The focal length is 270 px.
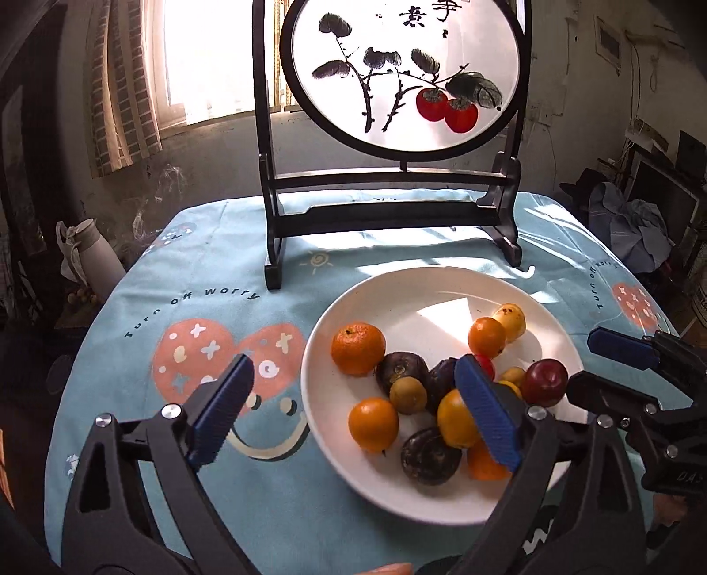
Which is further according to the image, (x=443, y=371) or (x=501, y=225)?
(x=501, y=225)

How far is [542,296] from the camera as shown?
299mm

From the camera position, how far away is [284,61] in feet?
0.78

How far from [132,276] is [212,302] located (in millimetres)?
174

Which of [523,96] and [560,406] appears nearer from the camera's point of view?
[560,406]

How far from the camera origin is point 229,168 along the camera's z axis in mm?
844

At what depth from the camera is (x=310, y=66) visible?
0.806 ft

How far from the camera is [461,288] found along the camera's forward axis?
0.952 feet

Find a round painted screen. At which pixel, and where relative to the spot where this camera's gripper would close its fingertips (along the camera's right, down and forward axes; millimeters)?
[397,75], offset (51, -273, 117)

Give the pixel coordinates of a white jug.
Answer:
[84,260]

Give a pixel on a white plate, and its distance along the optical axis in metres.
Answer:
(423, 291), 0.289 metres

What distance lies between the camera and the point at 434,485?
0.14 meters

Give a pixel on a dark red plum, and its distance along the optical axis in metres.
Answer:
[544, 382], 0.148 metres

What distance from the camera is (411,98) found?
0.871ft

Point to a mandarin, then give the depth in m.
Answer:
[358,348], 0.205 m

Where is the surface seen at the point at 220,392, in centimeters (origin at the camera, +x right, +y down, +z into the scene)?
(-4.7, 3.9, 8.1)

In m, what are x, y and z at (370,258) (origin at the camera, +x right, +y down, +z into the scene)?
(0.021, -0.028, 0.351)

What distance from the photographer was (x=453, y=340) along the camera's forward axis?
24.9 cm

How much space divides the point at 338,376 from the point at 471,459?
0.12 metres

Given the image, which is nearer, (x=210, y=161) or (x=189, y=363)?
(x=189, y=363)

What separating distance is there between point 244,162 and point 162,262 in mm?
648

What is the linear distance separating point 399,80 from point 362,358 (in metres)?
0.30
